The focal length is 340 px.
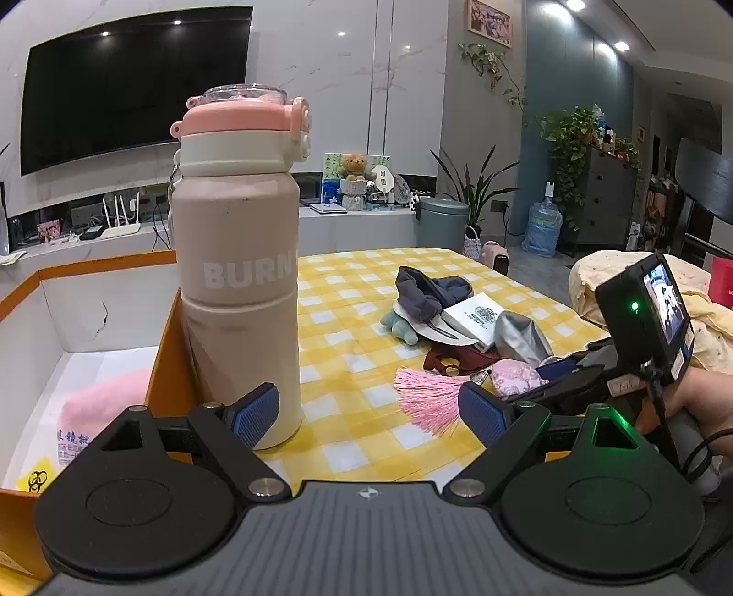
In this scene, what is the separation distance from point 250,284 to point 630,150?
3755mm

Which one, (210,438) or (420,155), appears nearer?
(210,438)

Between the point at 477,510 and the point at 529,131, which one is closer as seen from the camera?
the point at 477,510

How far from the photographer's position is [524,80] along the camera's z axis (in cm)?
190.5

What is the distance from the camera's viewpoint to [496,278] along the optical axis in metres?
0.621

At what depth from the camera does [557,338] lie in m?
0.426

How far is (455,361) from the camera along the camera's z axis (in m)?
0.362

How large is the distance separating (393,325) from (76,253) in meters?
1.508

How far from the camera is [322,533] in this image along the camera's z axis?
48 mm

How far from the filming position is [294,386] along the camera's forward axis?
0.802 feet

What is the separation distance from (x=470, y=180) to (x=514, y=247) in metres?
0.688

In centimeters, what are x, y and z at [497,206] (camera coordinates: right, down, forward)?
(92.6, -72.2, 225.9)

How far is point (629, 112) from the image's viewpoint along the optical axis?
8.319 ft

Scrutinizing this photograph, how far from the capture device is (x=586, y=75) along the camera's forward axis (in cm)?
210.4

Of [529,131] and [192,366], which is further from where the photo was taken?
[529,131]

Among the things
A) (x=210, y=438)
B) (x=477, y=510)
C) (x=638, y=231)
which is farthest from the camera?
(x=638, y=231)

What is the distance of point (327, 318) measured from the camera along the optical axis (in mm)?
441

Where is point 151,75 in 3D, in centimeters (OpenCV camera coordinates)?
(-97.1, -103.4, 102.9)

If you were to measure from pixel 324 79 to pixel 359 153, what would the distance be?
0.459 meters

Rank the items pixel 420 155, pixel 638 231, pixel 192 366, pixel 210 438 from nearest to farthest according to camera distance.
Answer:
pixel 210 438 < pixel 192 366 < pixel 420 155 < pixel 638 231

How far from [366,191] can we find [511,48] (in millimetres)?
1618

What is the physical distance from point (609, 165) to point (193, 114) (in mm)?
3196

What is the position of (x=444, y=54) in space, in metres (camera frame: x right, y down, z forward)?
(0.463, -1.537, 1.631)
